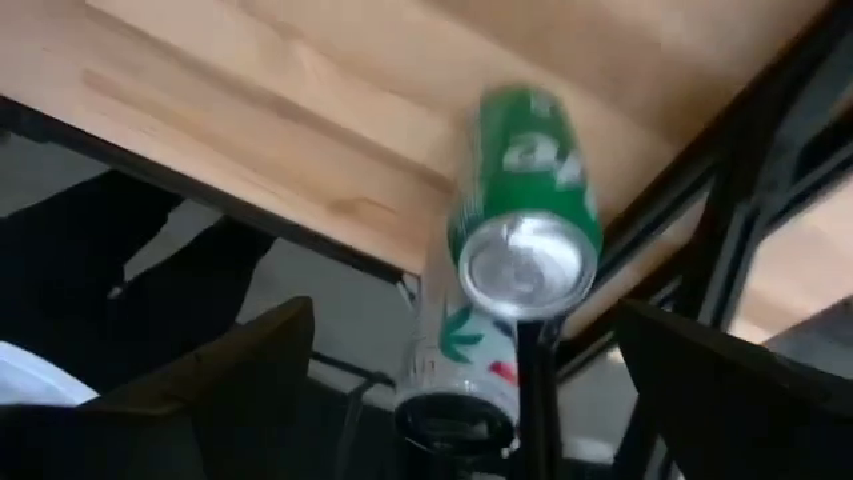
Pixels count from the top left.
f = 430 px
* **left or right from the fingertips to the can near (523,226):** right
* **the can near (523,226) axial distance ahead of gripper (cm):** 6
